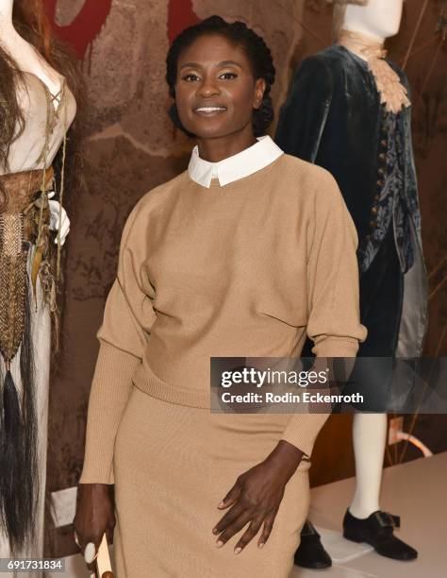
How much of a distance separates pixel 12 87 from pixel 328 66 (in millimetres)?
1224

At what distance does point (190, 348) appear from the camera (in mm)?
1929

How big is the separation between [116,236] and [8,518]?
1283 mm

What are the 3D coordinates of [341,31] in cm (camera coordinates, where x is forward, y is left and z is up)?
(331, -37, 81)

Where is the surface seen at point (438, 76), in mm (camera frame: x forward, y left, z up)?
(4699, -969, 956)

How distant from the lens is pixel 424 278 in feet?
11.4

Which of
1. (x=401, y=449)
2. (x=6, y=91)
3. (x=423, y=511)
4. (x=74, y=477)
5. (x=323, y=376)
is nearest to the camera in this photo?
(x=323, y=376)

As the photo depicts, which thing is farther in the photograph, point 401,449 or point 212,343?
point 401,449

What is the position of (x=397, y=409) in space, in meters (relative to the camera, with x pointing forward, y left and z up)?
(3.50, -0.58, -0.40)

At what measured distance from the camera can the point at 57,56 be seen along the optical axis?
2.53m

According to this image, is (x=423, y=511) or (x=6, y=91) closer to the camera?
(x=6, y=91)

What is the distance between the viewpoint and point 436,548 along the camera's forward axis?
3.63 m

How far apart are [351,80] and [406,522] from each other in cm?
173

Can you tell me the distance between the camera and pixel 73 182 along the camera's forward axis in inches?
104

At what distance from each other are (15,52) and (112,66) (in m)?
0.96

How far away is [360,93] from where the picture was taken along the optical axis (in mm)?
3188

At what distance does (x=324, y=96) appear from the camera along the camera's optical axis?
10.3ft

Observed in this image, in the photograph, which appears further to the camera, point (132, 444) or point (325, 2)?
point (325, 2)

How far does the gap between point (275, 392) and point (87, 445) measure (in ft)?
1.27

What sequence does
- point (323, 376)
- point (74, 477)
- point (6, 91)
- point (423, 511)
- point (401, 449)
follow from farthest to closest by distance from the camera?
point (401, 449)
point (423, 511)
point (74, 477)
point (6, 91)
point (323, 376)

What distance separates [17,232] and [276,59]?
181 centimetres

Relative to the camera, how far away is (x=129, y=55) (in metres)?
3.34

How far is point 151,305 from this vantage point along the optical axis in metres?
2.10
